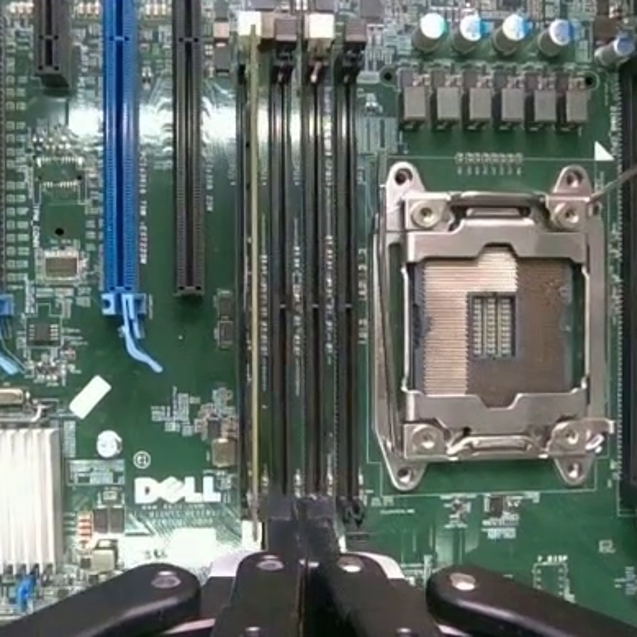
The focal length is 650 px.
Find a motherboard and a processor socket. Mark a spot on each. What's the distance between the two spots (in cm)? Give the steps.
Motherboard: pixel (59, 198), depth: about 19.9 cm
Processor socket: pixel (493, 329), depth: about 20.5 cm
Offset in the image plane: about 14.2 cm
Depth offset = 20.5 - 19.9 = 0.6 cm
Straight-line distance = sqrt(offset in the image plane^2 + depth offset^2) = sqrt(14.2^2 + 0.6^2) = 14.2 cm
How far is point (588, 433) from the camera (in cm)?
20.5
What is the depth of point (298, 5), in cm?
20.2
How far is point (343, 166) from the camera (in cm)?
20.2
